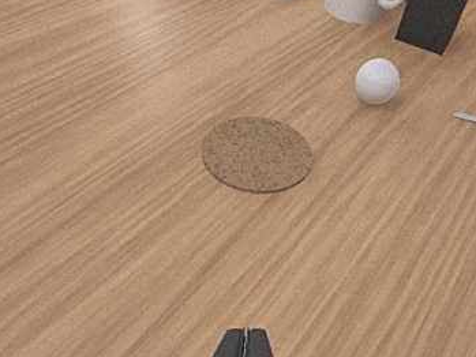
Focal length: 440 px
**Question:** If the hand keeps moving straight where it points, how far until the fingertips are level with the coaster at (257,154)? I need it in mm.
**Answer:** 264 millimetres

**Question:** Which is closer to your fingertips, the point at (325,312) or the ball?
**Answer:** The point at (325,312)

**Question:** Are the gripper and the coaster aligned to within 30 millimetres?
**Answer:** Yes

